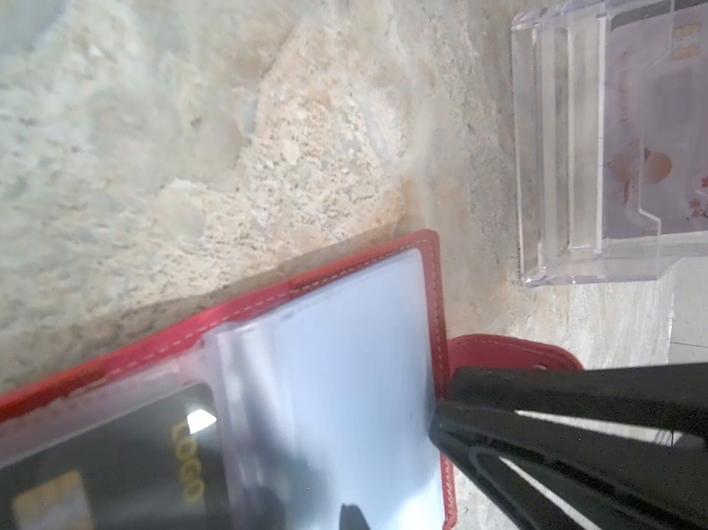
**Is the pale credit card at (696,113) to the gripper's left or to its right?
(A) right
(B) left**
A

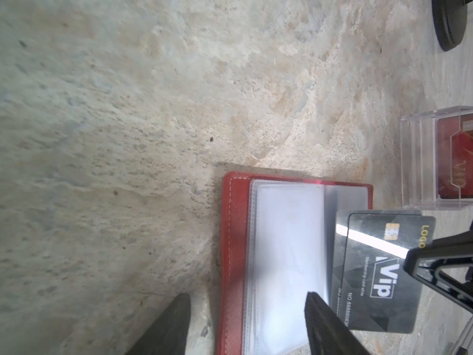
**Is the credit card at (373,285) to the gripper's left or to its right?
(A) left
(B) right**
B

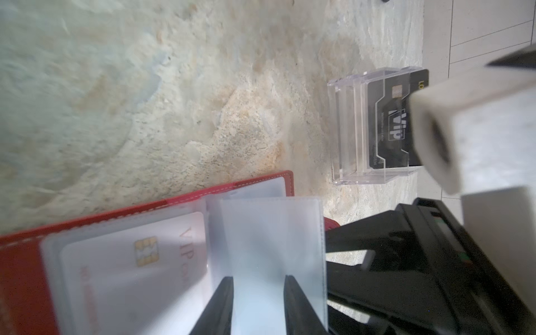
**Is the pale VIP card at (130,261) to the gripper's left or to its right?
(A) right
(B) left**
B

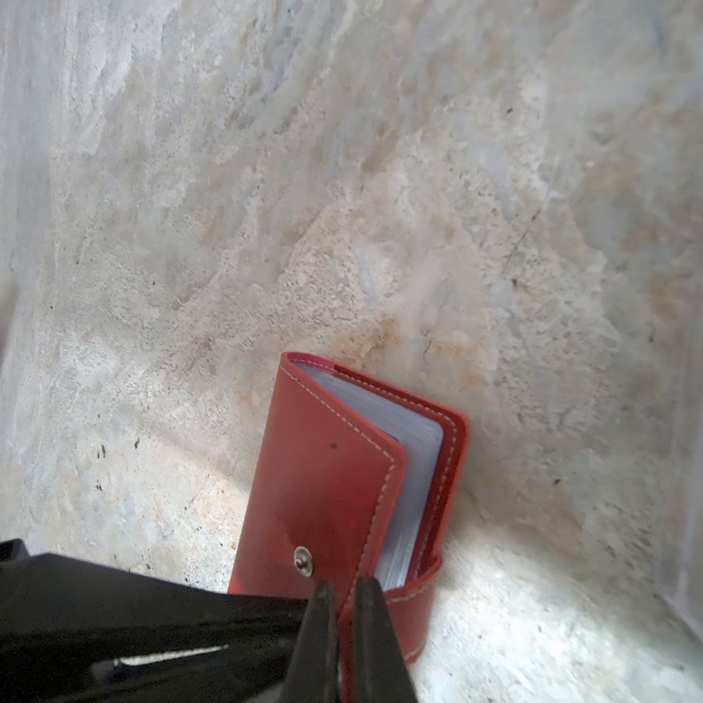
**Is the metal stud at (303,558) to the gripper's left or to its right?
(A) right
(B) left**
B

